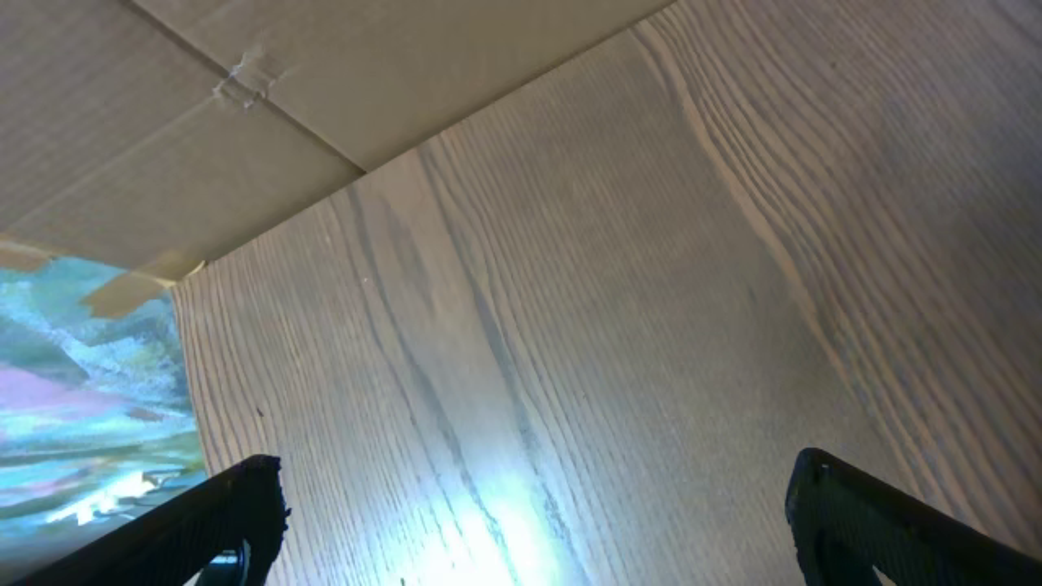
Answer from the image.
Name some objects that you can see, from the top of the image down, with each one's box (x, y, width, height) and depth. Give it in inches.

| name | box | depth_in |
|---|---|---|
| brown cardboard box | [0, 0, 358, 278] | 12.7 |
| brown cardboard box | [135, 0, 533, 169] | 13.9 |

